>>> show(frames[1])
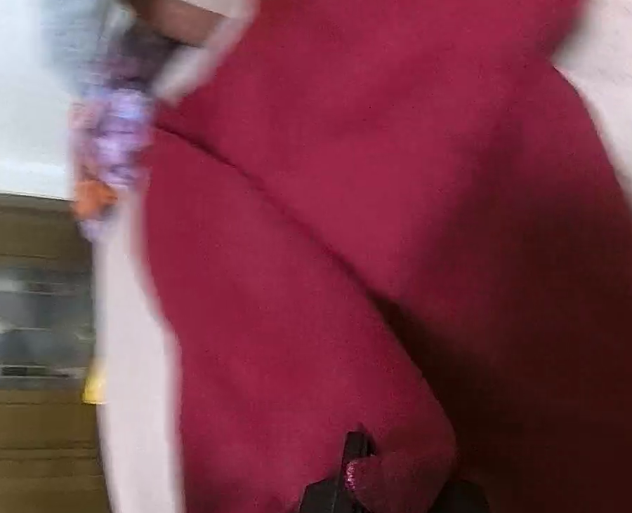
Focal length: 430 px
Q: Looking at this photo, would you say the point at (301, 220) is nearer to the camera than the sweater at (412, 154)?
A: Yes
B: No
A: B
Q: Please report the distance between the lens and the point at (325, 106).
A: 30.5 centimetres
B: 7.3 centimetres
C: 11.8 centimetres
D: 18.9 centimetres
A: D
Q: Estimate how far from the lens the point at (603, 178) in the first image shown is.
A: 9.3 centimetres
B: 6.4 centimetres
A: A
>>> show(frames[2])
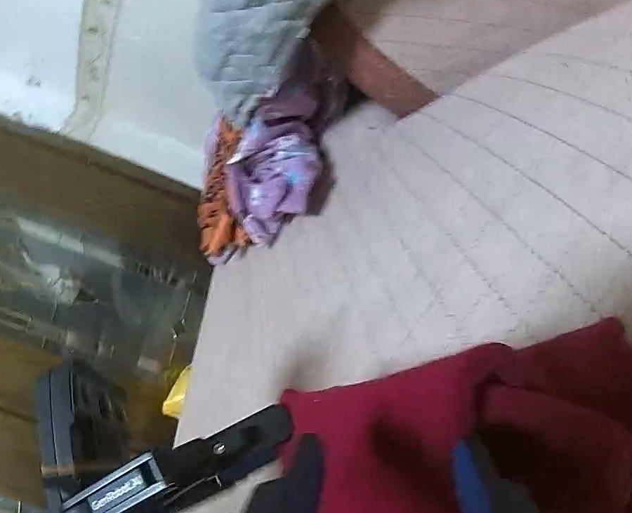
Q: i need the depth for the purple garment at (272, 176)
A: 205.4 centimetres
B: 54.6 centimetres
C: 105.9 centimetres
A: B
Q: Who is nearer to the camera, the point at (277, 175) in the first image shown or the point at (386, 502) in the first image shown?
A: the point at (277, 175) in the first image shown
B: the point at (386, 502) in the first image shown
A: B
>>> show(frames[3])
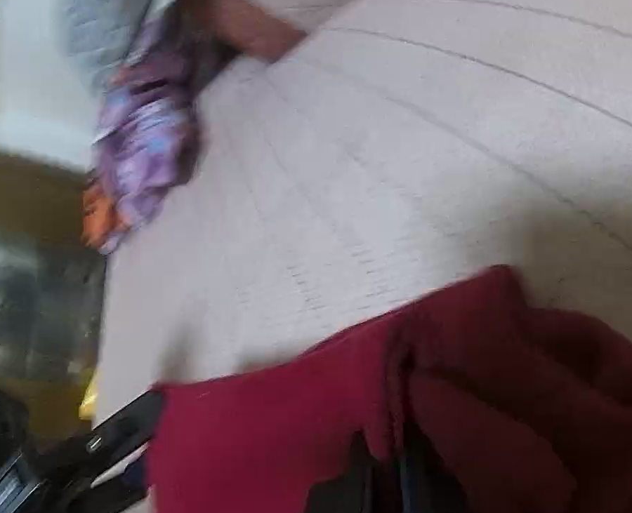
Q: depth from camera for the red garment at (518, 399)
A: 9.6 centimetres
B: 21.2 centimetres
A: A
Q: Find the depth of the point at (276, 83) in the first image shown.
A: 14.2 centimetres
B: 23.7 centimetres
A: B
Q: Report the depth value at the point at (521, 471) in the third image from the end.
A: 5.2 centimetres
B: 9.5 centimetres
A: B
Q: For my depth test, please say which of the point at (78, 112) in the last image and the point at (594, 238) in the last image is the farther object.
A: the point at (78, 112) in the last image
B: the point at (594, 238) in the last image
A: A
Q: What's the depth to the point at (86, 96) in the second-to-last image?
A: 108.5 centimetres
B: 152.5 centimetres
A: A
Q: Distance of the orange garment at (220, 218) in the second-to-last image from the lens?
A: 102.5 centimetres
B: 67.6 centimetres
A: B
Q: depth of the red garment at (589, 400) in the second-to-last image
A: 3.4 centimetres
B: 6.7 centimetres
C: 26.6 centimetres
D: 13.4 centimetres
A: D
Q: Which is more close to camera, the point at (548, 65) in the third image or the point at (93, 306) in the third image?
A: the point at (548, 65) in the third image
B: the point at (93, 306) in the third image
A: A
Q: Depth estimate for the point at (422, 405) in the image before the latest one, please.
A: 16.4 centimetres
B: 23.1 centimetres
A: A
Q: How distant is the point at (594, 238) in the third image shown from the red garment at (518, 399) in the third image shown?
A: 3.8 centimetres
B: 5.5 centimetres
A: B
